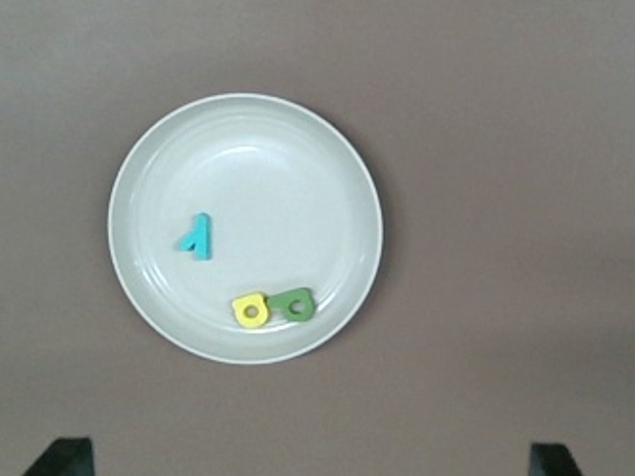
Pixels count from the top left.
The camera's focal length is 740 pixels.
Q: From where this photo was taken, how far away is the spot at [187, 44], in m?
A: The spot at [187, 44] sits about 0.538 m away.
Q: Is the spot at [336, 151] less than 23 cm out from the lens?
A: No.
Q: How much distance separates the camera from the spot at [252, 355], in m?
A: Estimated at 0.560 m.
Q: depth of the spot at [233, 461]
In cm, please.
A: The spot at [233, 461] sits about 59.8 cm away.
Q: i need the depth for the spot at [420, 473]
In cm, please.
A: I'd estimate 58.5 cm.
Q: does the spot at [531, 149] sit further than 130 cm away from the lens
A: No.
